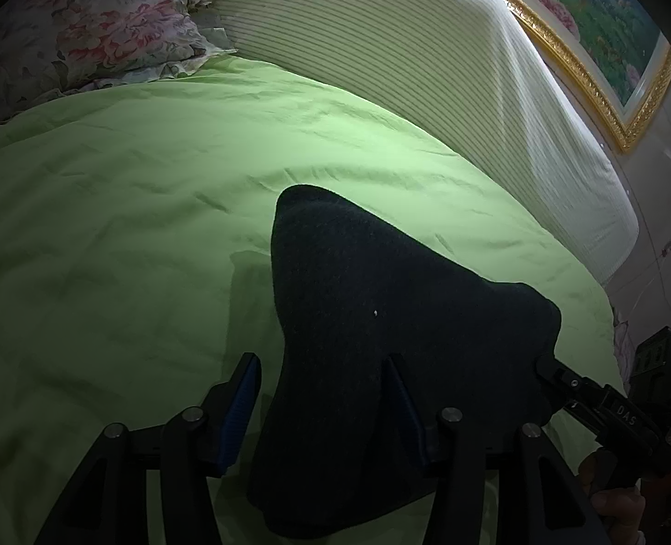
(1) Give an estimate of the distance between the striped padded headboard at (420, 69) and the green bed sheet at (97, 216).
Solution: 46 cm.
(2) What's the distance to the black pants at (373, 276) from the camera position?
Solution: 13 cm.
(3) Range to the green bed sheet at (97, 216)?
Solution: 14 cm.
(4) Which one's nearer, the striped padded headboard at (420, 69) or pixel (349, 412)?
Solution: Pixel (349, 412).
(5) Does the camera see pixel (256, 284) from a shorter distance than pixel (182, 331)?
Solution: Nope.
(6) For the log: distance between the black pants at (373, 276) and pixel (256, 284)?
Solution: 8 cm.
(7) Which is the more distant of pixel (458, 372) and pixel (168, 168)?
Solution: Pixel (168, 168).
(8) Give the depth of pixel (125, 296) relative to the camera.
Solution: 13 cm.
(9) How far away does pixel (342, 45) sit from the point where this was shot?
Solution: 34 cm.
